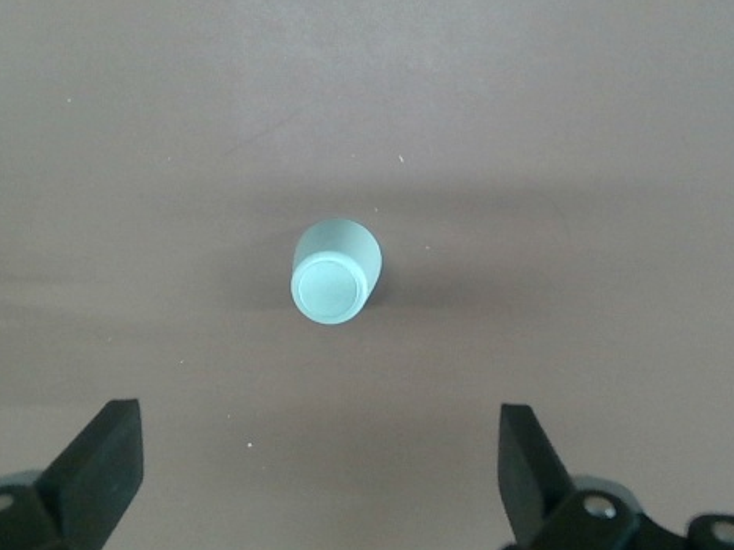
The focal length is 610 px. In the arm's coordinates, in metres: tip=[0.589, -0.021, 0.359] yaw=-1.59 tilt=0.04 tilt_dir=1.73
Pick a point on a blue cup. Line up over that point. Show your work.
Blue cup: at (337, 256)
Where the gripper would land: (368, 214)
Gap right in the picture ≈ -0.020 m
Gap up in the picture ≈ -0.018 m
Picture right, in the arm's axes = (cos(yaw), sin(yaw)) = (cos(-1.59), sin(-1.59)) = (-0.019, -1.000)
Picture up, in the arm's axes = (-sin(yaw), cos(yaw)) = (1.000, -0.019)
Move = gap right · picture right + gap up · picture up = -0.020 · (-0.019, -1.000) + (-0.018) · (1.000, -0.019) = (-0.018, 0.020) m
Target = tip + move = (0.589, -0.021) + (-0.018, 0.020) = (0.571, -0.001) m
Length of the move = √((-0.018)² + 0.020²) = 0.027 m
Lined up already (within 0.02 m)? 0.027 ≥ 0.02, so no
